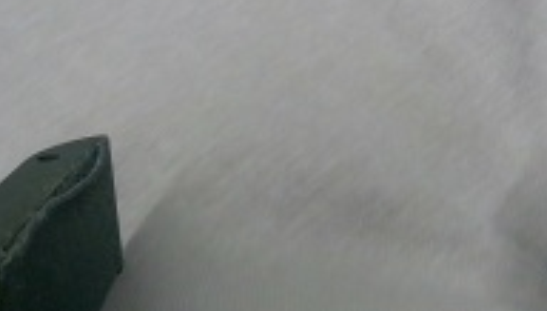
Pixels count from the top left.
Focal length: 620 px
Need depth of the surface at (411, 169) from the camera.
Answer:
144 millimetres
depth from camera for the surface at (9, 138)
Answer:
150 millimetres
What's the length of the vector from the surface at (445, 238) to the surface at (309, 223)?
Answer:
32 millimetres
Tell me the distance between the camera and the surface at (334, 24).
Answer:
159 millimetres
Report the depth value at the surface at (445, 238).
Answer:
140 millimetres
I want to know how far the surface at (309, 223) is from the camera.
Answer:
140 millimetres
What is the distance between the camera and the surface at (178, 184)?
Answer:
144 millimetres
How far is the surface at (206, 181) from where the picture was taken?
Answer:
144 millimetres
